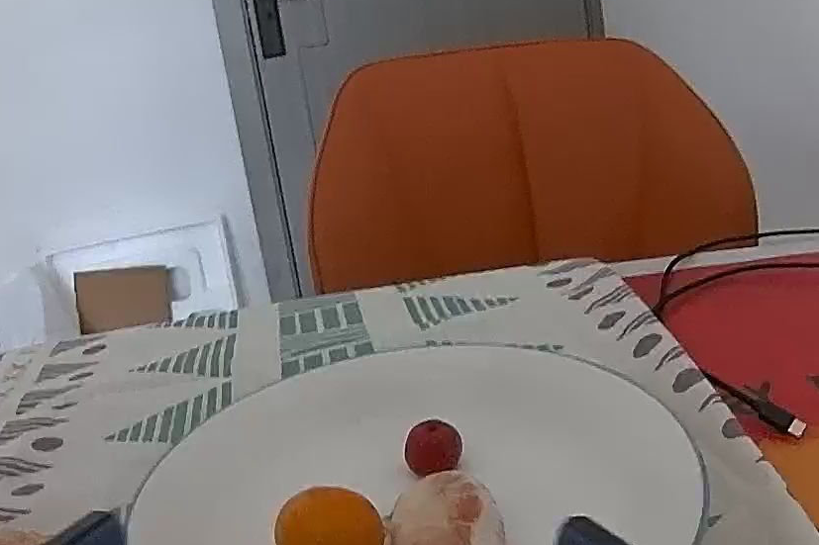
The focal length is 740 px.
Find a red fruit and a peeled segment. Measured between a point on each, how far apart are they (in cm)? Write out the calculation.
Red fruit: at (433, 449), depth ≈ 29.8 cm
Peeled segment: at (450, 538), depth ≈ 23.9 cm
Difference in the image plane ≈ 2.2 cm
Depth difference = 29.8 - 23.9 = 5.9 cm
Straight-line distance = √(difference in the image plane² + depth difference²) = √(2.2² + 5.9²) = 6.3 cm
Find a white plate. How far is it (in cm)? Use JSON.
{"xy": [560, 435], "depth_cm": 28.7}
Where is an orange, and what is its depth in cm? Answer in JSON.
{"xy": [328, 529], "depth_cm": 24.1}
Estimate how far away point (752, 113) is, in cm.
100.6
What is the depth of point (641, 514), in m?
0.225
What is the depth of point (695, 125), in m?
0.681
